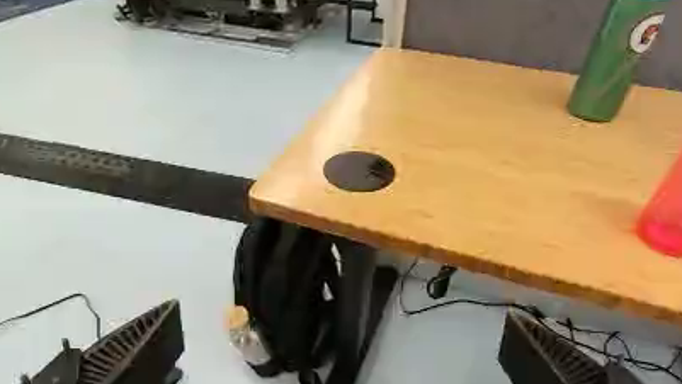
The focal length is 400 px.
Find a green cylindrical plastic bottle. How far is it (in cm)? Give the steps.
Position in the image: (633, 21)
Edges: (598, 30), (645, 50)
Apparent size = sqrt((645 - 598)^2 + (50 - 30)^2) = 51 px
Actual size: about 7.2 cm
Distance from the camera = focal length * actual size / apparent size = 400 * 7.2 / 51 = 56.5 cm
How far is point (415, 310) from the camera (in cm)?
122.3
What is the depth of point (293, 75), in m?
2.574
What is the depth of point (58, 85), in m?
2.376
